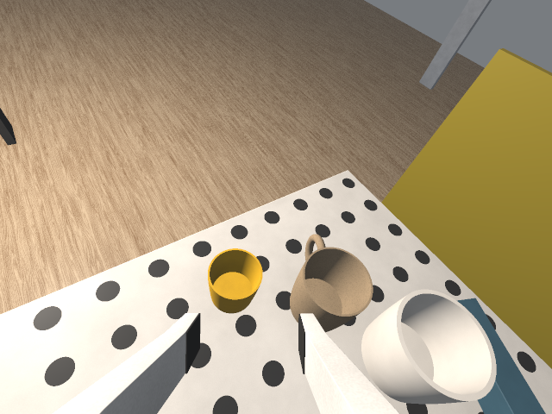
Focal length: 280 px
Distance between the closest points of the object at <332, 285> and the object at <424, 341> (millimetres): 24
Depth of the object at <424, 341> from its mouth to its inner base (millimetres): 80
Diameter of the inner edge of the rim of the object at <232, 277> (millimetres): 54
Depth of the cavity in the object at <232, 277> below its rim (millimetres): 50
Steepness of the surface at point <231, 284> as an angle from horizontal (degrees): 0
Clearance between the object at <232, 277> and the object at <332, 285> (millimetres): 38
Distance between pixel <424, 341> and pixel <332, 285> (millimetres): 127
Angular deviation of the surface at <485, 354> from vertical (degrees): 1
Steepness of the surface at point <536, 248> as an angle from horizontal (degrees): 90
